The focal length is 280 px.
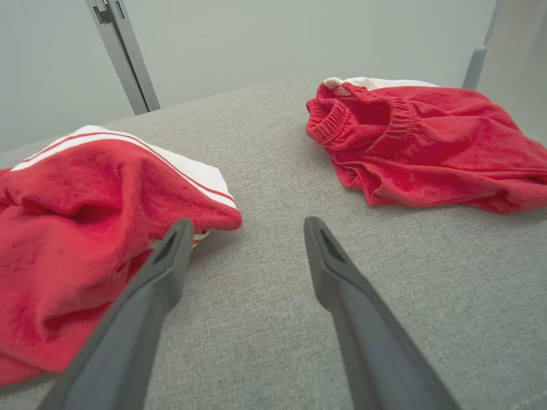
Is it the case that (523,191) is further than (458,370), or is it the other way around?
(523,191)

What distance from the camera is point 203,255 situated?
0.198 m

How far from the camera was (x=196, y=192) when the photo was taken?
0.539 feet

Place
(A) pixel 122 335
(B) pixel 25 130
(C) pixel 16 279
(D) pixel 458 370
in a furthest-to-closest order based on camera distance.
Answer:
(B) pixel 25 130
(D) pixel 458 370
(C) pixel 16 279
(A) pixel 122 335

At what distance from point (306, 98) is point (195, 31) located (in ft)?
1.497

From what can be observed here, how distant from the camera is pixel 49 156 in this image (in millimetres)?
140

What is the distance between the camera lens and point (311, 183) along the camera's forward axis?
246 mm

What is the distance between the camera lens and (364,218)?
0.710 feet

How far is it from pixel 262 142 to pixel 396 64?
76.2 cm

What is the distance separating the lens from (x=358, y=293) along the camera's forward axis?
3.08 inches

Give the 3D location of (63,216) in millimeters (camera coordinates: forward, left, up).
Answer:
(140, 114, -6)

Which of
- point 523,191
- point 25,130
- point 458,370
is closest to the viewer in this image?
point 458,370

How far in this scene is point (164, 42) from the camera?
65.5 centimetres

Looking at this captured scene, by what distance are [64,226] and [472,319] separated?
0.738 ft

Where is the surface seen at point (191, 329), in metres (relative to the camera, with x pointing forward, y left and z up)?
(0.166, 0.049, -0.076)

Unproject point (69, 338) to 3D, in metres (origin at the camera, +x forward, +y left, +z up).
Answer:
(0.132, 0.105, -0.069)

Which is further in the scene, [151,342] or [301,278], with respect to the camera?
[301,278]

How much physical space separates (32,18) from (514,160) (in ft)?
2.824

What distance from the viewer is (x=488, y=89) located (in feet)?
3.173

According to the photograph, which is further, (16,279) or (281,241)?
(281,241)

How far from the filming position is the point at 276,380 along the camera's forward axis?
151mm

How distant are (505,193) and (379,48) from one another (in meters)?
0.771

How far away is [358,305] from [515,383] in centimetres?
13.3
